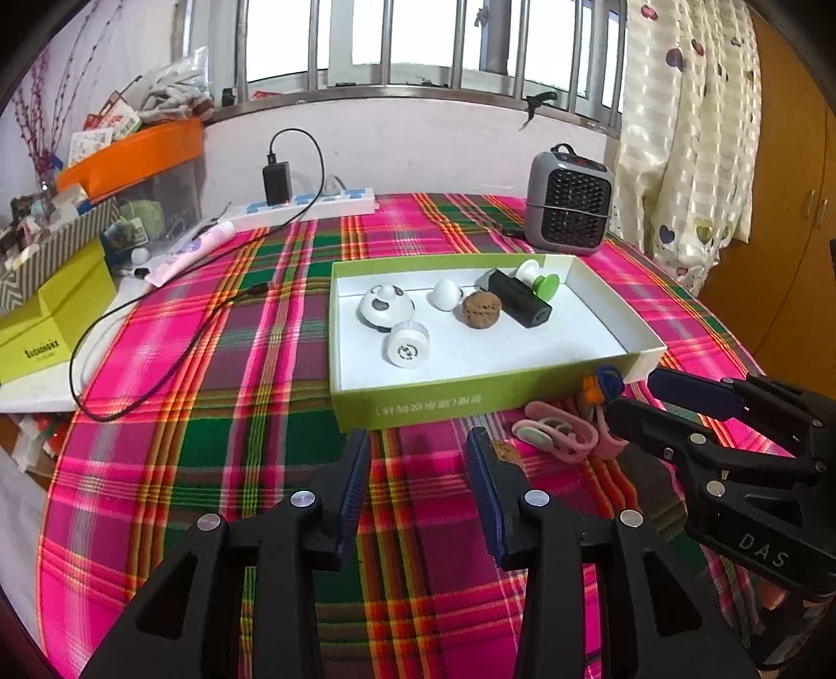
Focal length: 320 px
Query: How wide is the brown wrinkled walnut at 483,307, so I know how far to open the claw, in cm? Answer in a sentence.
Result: I'd say 3.0cm.
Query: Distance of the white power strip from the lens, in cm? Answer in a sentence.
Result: That's 43.8cm.
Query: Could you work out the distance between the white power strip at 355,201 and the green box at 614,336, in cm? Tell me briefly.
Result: approx 39.2cm
